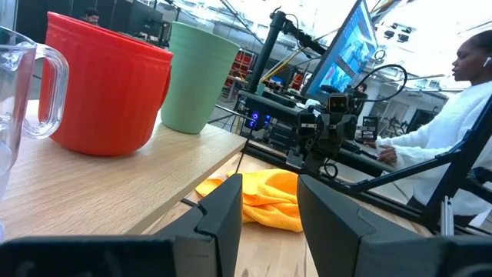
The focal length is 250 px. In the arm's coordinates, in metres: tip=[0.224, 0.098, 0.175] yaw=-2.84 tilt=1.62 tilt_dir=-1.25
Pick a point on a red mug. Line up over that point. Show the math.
Red mug: at (120, 66)
Spot straight below the gripper: below the picture
Error right in the picture ≈ -0.108 m
Error up in the picture ≈ 0.077 m
Picture right, in the arm's axes = (cos(yaw), sin(yaw)) = (cos(-2.84), sin(-2.84)) = (-0.955, -0.297)
Picture up, in the arm's axes = (-sin(yaw), cos(yaw)) = (0.297, -0.955)
Move = error right × picture right + error up × picture up = -0.108 × (-0.955, -0.297) + 0.077 × (0.297, -0.955) = (0.126, -0.041) m
New position = tip + move = (0.224, 0.098) + (0.126, -0.041) = (0.350, 0.057) m
Distance to move = √(0.126² + (-0.041)²) = 0.133 m
Lined up to begin with (within 0.02 m)? 0.133 ≥ 0.02, so no
